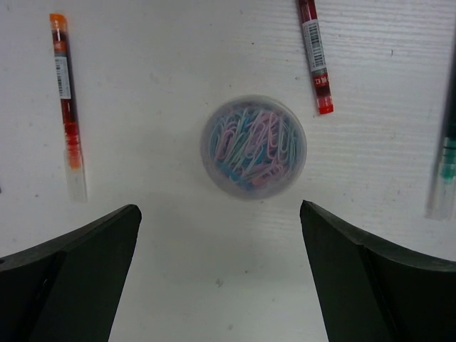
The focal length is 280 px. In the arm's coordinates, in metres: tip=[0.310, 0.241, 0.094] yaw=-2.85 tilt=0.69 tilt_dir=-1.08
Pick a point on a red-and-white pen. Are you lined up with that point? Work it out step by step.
Red-and-white pen: at (308, 11)
Spot straight below the gripper: (237, 181)
Error right in the picture ≈ 0.046 m
Error up in the picture ≈ 0.112 m
Picture right, in the arm's axes = (cos(yaw), sin(yaw)) = (cos(-2.85), sin(-2.85)) = (-0.958, -0.287)
Picture up, in the arm's axes = (-sin(yaw), cos(yaw)) = (0.287, -0.958)
Move = error right × picture right + error up × picture up = 0.046 × (-0.958, -0.287) + 0.112 × (0.287, -0.958) = (-0.012, -0.120) m
Target = tip + move = (0.310, 0.241) + (-0.012, -0.120) = (0.298, 0.121) m
Distance to move = √((-0.012)² + (-0.120)²) = 0.121 m
Lined up (within 0.02 m)? 0.121 ≥ 0.02, so no
